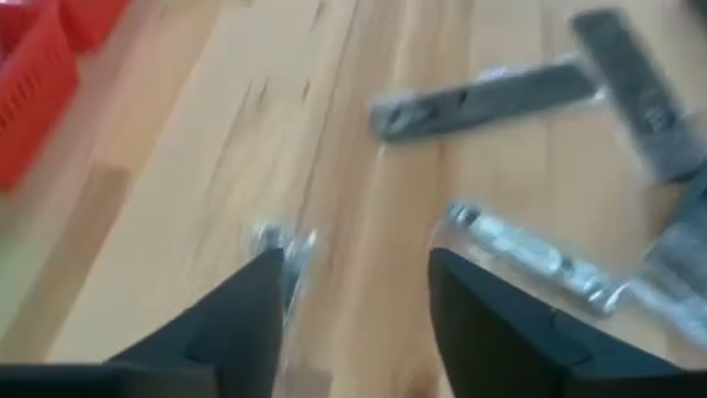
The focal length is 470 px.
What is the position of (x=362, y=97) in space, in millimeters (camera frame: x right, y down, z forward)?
(5, -60, 278)

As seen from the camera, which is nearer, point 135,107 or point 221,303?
point 221,303

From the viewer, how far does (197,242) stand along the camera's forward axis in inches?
9.23

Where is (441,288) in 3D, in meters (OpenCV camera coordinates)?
(0.018, 0.018, 0.098)

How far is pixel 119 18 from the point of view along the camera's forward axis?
331 millimetres

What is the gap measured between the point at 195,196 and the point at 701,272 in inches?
9.17

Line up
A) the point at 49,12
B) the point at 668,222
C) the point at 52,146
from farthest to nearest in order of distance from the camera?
the point at 52,146 → the point at 49,12 → the point at 668,222

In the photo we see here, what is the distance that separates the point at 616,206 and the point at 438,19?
0.160 metres

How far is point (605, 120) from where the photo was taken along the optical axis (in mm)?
260

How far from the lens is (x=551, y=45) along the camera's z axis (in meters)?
0.291

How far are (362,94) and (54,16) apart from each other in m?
0.184

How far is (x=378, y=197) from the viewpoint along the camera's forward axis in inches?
9.56

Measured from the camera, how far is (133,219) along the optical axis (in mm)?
243

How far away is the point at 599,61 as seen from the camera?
0.923 ft

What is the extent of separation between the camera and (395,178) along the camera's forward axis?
248 millimetres

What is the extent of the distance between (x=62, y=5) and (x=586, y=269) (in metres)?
0.321
